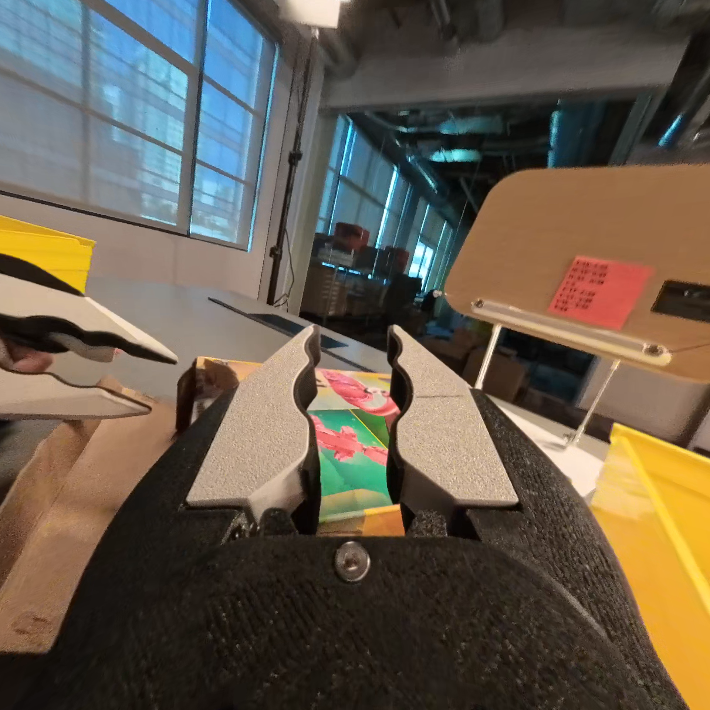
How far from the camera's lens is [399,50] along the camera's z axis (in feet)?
8.963

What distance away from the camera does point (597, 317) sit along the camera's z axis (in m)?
0.358

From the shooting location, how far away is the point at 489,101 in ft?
8.043

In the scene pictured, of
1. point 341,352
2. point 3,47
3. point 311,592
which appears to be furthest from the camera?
point 3,47

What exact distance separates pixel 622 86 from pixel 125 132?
362.2 centimetres

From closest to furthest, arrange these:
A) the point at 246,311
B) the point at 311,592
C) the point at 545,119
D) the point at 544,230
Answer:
1. the point at 311,592
2. the point at 544,230
3. the point at 246,311
4. the point at 545,119

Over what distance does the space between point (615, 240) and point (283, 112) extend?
13.183ft

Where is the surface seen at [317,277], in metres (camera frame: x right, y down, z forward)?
(-0.506, -1.039, 4.016)

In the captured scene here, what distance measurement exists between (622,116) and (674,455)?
4.319m

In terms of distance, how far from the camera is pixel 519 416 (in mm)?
517

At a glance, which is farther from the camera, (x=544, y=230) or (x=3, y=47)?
(x=3, y=47)

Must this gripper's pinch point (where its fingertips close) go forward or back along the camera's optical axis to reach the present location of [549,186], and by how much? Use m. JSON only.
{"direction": "forward", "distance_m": 0.273}

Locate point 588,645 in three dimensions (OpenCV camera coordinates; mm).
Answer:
(33, 40, 41)

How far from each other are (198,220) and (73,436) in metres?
3.453

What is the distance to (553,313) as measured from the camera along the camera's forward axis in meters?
0.387

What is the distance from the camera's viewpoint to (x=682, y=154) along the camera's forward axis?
260.8 cm

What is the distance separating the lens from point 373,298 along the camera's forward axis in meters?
4.915

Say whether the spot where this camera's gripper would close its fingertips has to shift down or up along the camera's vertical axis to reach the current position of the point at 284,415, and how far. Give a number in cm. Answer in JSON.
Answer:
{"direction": "down", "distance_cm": 3.1}

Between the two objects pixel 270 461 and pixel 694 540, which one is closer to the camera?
pixel 270 461

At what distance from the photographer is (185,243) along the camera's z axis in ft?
9.585

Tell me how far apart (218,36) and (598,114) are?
363.6 centimetres

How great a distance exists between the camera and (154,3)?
2241mm

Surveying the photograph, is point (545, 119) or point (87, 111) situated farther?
point (545, 119)

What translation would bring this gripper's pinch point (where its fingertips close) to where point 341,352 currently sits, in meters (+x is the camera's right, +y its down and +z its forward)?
(-0.028, 0.009, 0.463)

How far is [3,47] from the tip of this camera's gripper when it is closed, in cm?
322.6

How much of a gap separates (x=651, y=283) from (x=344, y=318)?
428.6 cm

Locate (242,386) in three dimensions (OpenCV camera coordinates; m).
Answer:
(-0.036, 0.010, 0.096)
